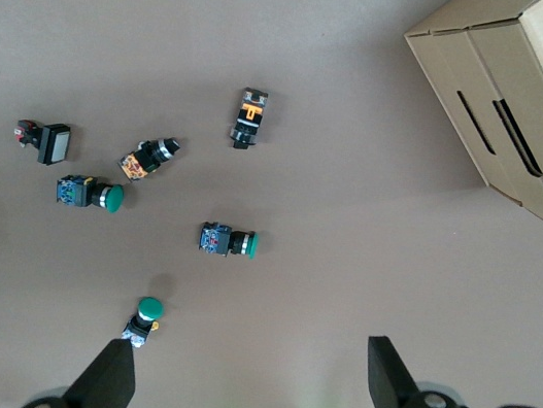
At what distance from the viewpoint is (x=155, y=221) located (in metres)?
0.57

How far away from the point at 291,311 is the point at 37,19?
525 mm

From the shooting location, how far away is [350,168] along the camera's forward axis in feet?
1.79

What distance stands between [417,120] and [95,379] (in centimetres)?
49.9

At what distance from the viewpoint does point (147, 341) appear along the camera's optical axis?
648 millimetres

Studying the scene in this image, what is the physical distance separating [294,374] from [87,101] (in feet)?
1.73

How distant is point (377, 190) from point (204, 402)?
1.539 ft

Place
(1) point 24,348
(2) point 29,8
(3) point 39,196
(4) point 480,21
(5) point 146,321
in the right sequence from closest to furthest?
(4) point 480,21 → (2) point 29,8 → (3) point 39,196 → (5) point 146,321 → (1) point 24,348

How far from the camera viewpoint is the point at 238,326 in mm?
637

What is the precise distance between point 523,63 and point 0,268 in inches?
27.56

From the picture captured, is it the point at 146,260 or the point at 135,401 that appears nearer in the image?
the point at 146,260

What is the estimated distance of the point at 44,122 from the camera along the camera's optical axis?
20.66 inches

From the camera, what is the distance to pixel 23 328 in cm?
64.0

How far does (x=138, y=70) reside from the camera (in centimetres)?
50.2

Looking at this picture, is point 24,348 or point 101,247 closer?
point 101,247

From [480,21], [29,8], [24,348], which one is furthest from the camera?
[24,348]

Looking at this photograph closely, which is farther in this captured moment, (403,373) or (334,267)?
(334,267)

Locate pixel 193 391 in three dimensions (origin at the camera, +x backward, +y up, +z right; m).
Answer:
(-0.683, -0.319, -0.133)

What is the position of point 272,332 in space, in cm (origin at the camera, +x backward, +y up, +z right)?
(-64.0, -20.5, 0.2)

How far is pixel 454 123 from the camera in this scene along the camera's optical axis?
0.52m

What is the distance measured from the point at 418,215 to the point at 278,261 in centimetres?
21.4

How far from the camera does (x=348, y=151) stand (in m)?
0.54

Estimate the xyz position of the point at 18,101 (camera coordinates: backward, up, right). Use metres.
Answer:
(-0.516, 0.133, -0.329)
